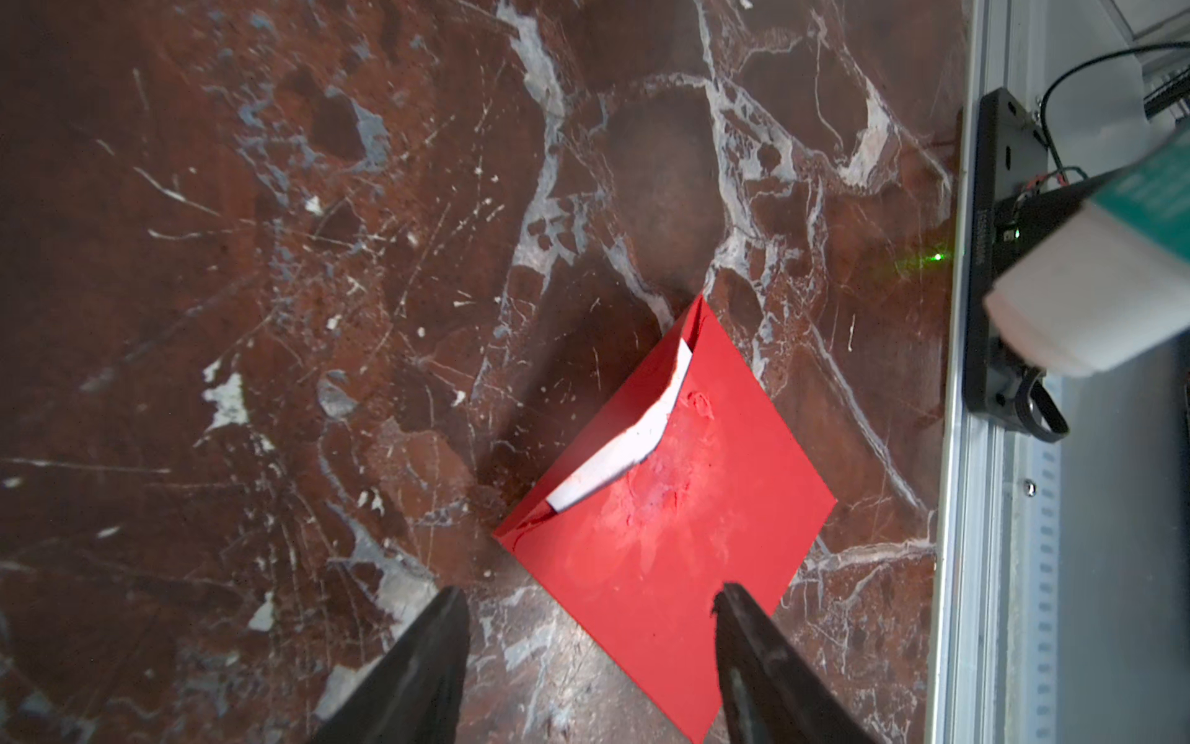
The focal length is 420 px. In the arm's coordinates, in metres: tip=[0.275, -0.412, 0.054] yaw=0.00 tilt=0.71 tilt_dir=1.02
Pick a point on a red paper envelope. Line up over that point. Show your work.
Red paper envelope: at (638, 525)
Where the gripper would land: (545, 561)
Error right in the image ~ 0.032 m
Error up in the image ~ 0.007 m
Image right, in the arm's axes = (cos(yaw), sin(yaw)) = (cos(0.00), sin(0.00)) = (1.000, 0.000)
Image up, in the arm's axes = (-sin(yaw), cos(yaw)) = (0.000, 1.000)
Move = error right * image right + error up * image up = 0.032 * (1.000, 0.000) + 0.007 * (0.000, 1.000) = (0.032, 0.007) m
Target = tip + move = (0.275, -0.412) + (0.032, 0.007) = (0.307, -0.405) m
Length of the move = sqrt(0.032**2 + 0.007**2) = 0.033 m
Already lined up (within 0.02 m)? 0.033 >= 0.02, so no
